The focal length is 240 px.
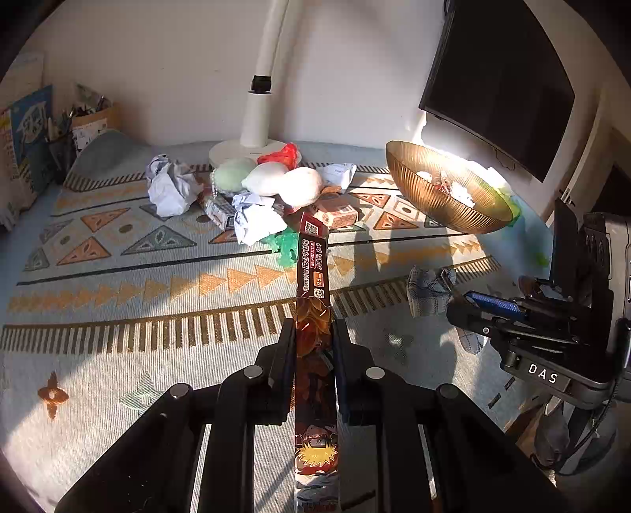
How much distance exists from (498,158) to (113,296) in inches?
42.67

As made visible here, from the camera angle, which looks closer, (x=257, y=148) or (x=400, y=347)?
(x=400, y=347)

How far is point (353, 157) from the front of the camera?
47.0 cm

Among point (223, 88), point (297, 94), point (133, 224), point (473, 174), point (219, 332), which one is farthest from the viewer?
point (473, 174)

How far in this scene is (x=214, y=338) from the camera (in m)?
0.161

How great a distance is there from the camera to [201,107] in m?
0.347

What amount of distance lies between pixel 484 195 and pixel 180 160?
1.938 feet

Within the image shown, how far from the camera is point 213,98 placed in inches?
13.51

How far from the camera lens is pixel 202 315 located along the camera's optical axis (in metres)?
0.172

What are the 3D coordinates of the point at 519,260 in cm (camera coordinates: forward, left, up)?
(35.7, -41.6, 0.6)

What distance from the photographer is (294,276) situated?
22.0cm

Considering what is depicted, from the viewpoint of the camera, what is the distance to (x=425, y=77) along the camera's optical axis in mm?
405

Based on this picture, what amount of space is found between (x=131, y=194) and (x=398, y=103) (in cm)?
56.6

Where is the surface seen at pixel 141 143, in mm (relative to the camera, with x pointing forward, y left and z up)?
(342, 334, 234)

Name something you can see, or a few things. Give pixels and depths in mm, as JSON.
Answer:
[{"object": "long red printed box", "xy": [314, 276], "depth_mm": 125}, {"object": "patterned cloth", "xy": [118, 316], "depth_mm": 148}, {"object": "bow", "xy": [428, 290], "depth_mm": 168}]

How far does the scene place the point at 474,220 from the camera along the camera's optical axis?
10.85 inches

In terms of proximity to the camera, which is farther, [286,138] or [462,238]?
[286,138]

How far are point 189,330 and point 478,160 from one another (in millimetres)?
940
